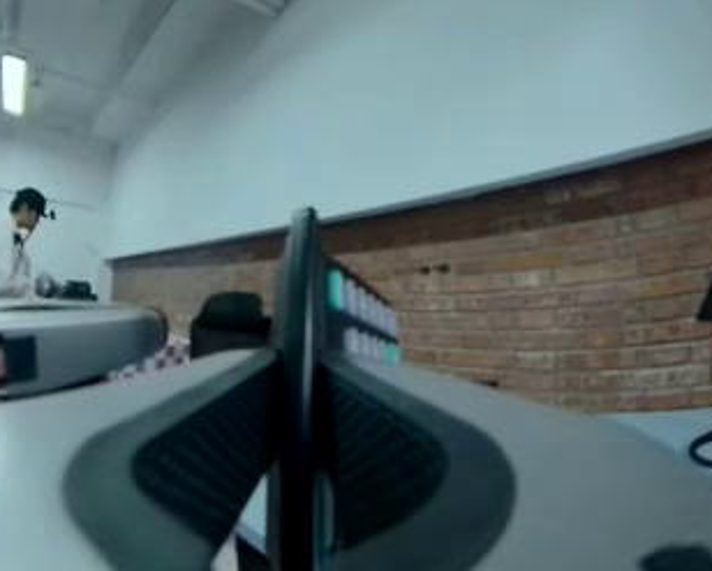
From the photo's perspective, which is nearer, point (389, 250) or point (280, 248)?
point (389, 250)

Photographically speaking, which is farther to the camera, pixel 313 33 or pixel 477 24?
pixel 313 33

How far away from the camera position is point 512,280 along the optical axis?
3.344ft

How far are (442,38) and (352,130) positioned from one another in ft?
1.54

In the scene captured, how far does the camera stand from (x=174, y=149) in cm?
230.2

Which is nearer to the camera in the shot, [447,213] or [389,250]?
[447,213]

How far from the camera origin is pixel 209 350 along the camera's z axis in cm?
147.1

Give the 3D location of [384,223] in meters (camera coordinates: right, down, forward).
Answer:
(0.111, -0.230, 1.295)

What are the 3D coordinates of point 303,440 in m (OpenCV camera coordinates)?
(-0.015, 0.049, 0.109)

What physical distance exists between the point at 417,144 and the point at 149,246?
240.2 cm

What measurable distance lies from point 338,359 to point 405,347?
1.17m

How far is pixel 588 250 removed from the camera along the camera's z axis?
883mm

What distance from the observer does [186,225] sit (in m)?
2.08

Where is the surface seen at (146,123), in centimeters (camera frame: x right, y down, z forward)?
(-217.2, -157.9, 288.1)

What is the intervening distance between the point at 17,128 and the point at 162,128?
7.906 ft

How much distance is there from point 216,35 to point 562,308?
8.984 ft

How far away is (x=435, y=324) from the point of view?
1179 millimetres

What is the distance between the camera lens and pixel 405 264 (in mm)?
1245

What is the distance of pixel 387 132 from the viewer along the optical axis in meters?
1.12

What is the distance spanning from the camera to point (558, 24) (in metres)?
0.73

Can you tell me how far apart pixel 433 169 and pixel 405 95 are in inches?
11.76
